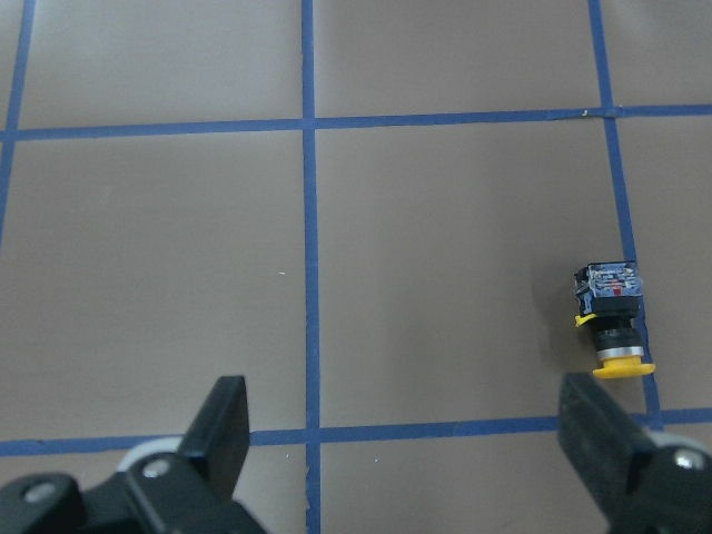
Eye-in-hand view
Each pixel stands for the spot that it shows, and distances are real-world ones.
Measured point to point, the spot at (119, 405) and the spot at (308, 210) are 192 millimetres apart.
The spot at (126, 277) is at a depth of 382 millimetres.
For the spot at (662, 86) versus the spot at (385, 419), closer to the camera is the spot at (385, 419).
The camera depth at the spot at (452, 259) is 389 millimetres.
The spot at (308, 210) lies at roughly 396 millimetres from the camera.
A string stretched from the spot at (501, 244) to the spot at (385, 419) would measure 155 millimetres.
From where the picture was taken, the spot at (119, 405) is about 361 millimetres away.
